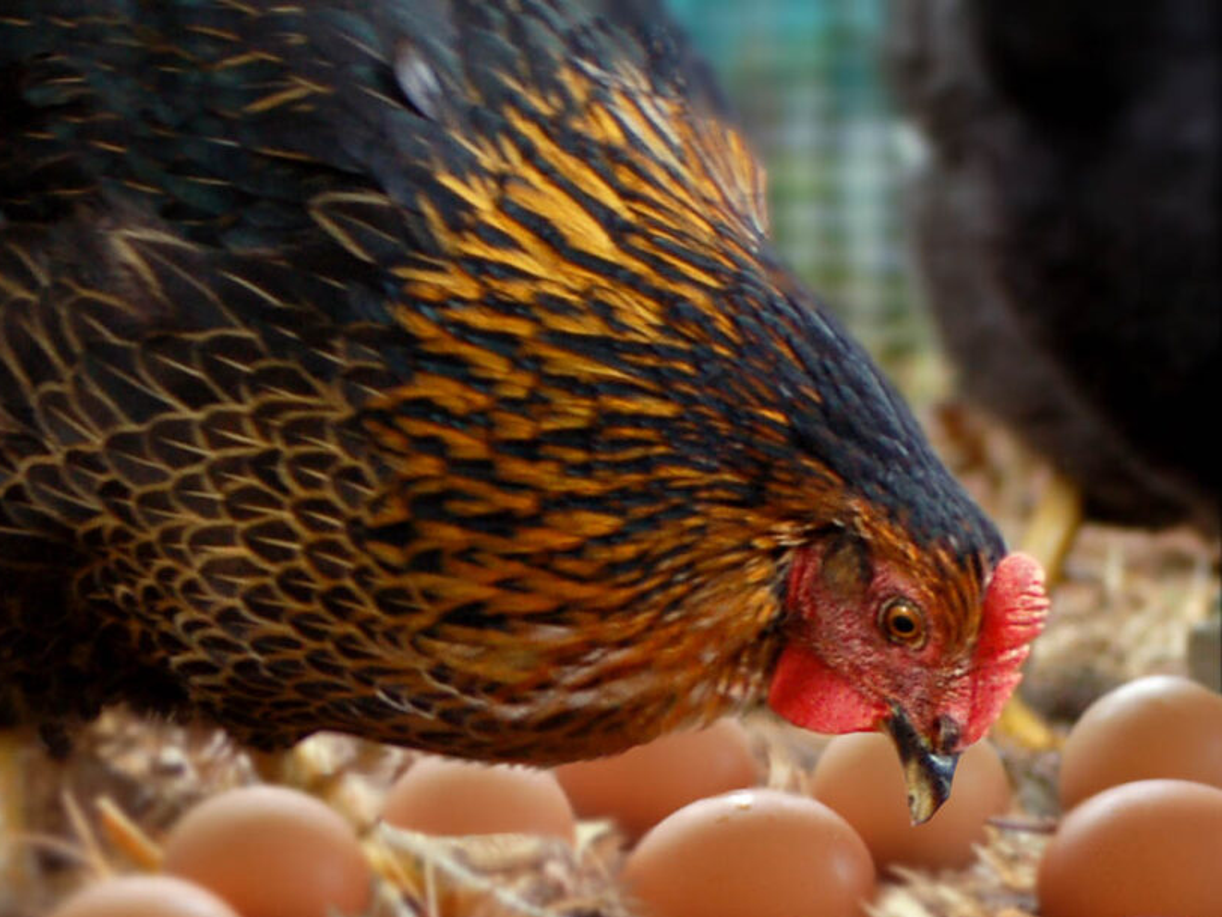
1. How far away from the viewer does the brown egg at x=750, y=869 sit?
About 0.511 meters from the camera.
